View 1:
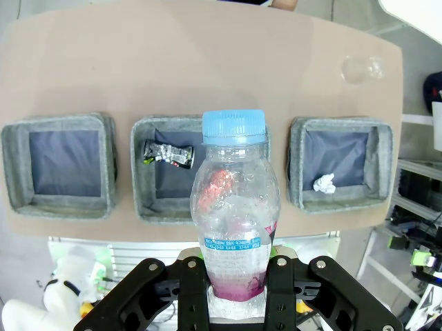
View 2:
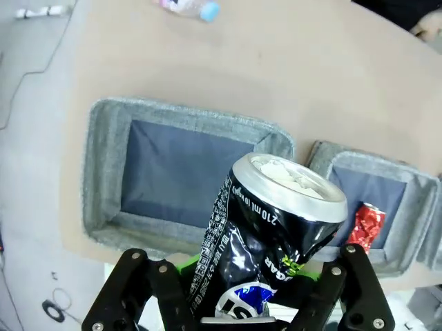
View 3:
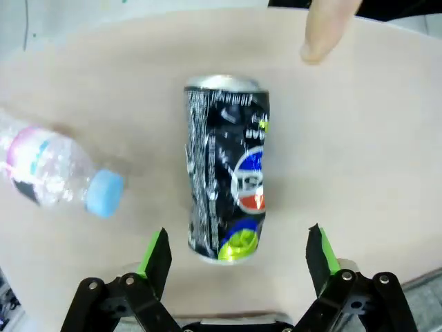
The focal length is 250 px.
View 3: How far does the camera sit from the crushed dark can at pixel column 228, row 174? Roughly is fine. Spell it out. fourteen centimetres
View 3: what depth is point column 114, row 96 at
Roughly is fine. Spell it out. seventeen centimetres
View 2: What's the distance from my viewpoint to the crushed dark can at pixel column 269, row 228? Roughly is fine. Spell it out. nine centimetres
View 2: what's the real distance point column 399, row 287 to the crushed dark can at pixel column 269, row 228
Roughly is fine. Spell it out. sixty-seven centimetres
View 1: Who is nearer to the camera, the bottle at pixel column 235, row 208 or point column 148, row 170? the bottle at pixel column 235, row 208
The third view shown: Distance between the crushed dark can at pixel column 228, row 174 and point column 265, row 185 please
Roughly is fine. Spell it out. six centimetres
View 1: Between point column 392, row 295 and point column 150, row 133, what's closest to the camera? point column 150, row 133
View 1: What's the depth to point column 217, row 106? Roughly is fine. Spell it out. fifty-six centimetres
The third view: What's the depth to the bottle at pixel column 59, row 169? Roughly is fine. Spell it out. fourteen centimetres
